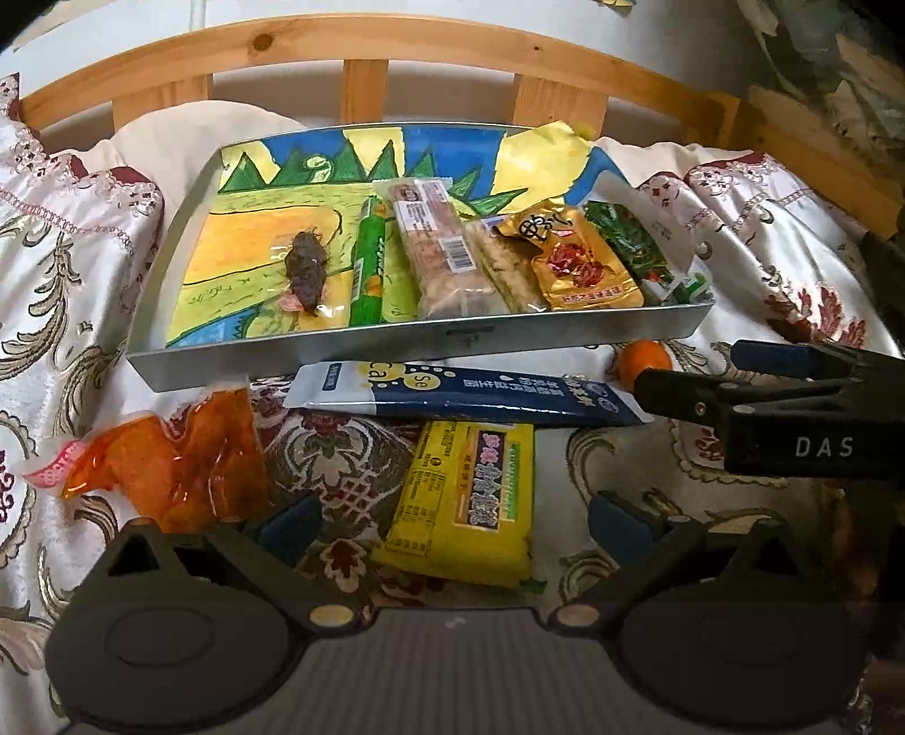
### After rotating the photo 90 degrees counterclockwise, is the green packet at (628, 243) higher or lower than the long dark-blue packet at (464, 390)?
higher

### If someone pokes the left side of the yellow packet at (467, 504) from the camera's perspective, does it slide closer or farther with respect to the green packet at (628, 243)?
closer

